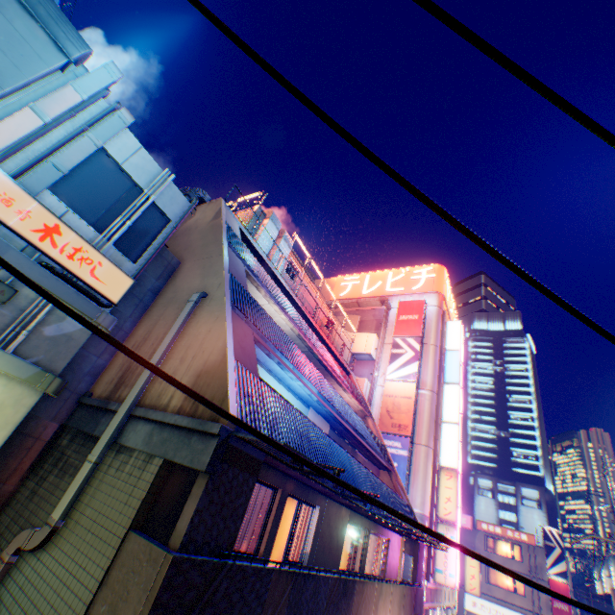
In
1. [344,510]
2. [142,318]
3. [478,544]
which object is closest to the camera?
[142,318]

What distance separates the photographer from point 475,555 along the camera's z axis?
1.93m

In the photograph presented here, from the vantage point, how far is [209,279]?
9383 mm

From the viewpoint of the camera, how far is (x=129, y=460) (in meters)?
6.08

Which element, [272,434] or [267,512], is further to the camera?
[267,512]

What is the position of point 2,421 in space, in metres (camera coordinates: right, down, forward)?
(-5.13, 1.91, 5.17)

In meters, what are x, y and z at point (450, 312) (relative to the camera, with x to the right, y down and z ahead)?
(16.17, 0.60, 34.84)

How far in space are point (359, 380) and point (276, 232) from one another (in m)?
15.0

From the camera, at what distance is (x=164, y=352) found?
24.8ft

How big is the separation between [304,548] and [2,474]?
8364 millimetres

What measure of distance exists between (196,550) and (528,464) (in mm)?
77756

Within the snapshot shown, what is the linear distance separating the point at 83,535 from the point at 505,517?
7595 cm

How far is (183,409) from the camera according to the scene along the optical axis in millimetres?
6285

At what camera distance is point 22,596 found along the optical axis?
522 cm

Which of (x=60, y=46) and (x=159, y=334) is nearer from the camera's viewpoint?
(x=60, y=46)

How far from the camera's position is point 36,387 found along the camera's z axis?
5.43 metres

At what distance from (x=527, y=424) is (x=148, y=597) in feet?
267

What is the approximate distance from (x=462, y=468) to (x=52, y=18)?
81.6 metres

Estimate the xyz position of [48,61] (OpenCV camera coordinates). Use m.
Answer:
(-4.74, -4.51, 5.62)

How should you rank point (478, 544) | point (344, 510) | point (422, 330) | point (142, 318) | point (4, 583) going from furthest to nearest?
point (478, 544)
point (422, 330)
point (344, 510)
point (142, 318)
point (4, 583)

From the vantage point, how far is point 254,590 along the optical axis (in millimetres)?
5820

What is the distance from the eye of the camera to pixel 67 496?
231 inches

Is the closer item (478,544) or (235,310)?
(235,310)
